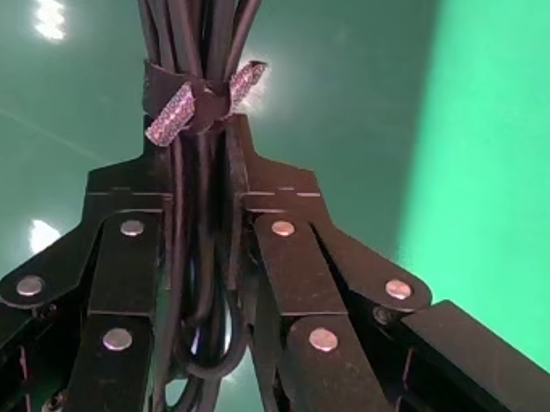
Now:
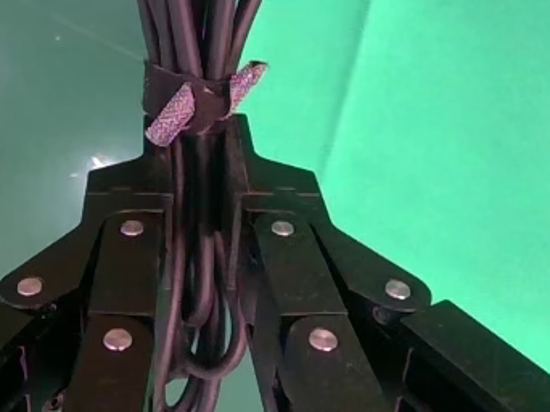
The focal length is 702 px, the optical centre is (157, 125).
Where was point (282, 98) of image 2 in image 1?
hidden
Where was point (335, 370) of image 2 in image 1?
on the gripper
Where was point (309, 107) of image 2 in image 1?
hidden
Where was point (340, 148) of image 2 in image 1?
out of view
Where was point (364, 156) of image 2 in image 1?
out of view
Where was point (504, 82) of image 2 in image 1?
out of view
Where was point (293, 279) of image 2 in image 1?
on the gripper
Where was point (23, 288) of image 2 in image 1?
on the gripper
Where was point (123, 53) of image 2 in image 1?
hidden
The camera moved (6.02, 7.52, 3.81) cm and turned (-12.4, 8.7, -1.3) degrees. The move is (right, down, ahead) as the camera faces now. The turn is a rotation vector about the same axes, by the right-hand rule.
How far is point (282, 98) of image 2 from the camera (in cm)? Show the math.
In image 1: hidden, so can't triangulate
Depth ≈ 44.6 cm
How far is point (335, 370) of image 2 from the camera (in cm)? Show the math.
In image 1: it moves with the camera, so can't triangulate
Depth ≈ 8.9 cm
